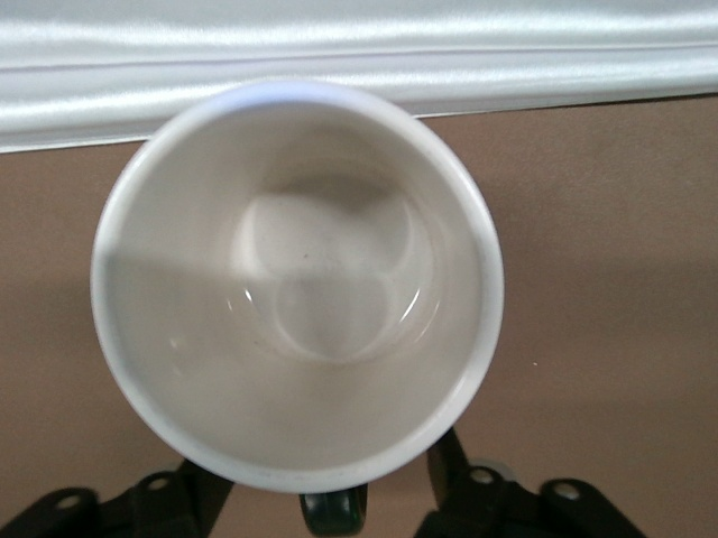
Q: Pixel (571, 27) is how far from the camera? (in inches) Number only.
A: 6.1
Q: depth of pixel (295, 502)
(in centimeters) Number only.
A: 18.7
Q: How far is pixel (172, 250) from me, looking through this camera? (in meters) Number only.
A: 0.123
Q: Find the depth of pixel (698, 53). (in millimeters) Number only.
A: 156
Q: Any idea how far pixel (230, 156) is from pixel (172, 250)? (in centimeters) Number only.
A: 3.1
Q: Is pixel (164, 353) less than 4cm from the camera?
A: no
